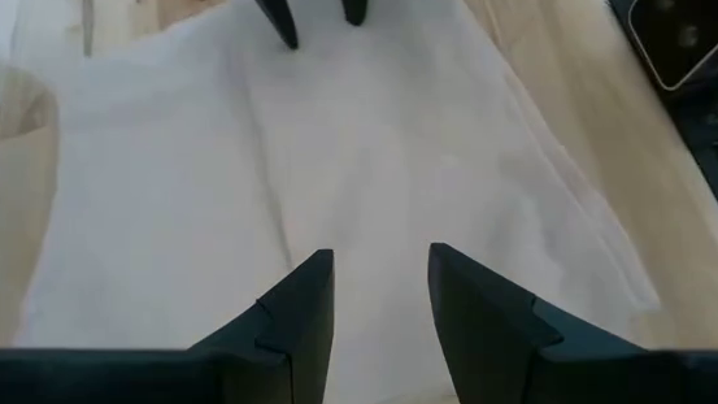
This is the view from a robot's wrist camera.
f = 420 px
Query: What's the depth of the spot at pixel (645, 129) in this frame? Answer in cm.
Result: 17.9 cm.
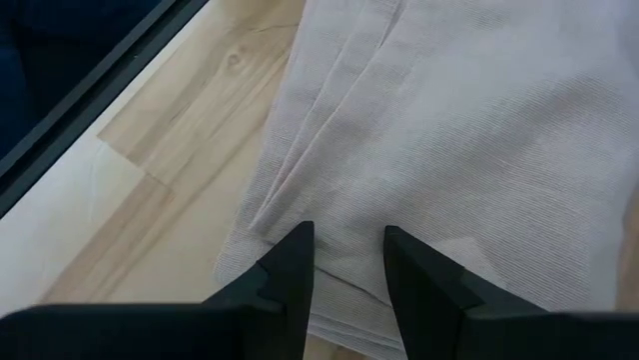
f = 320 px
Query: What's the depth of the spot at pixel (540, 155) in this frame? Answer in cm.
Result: 11.0 cm.
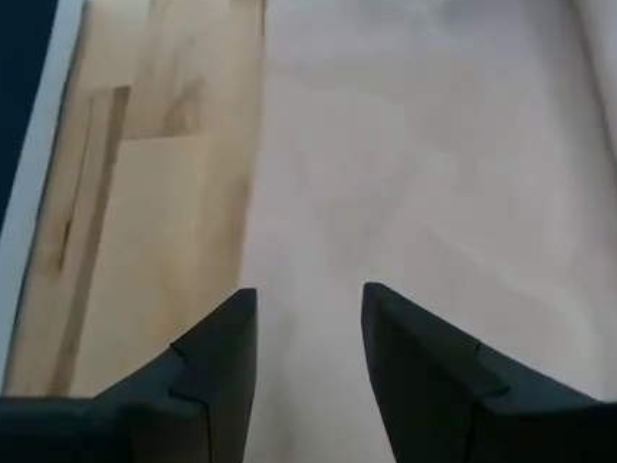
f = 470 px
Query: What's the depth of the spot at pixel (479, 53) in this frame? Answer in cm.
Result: 19.4 cm.
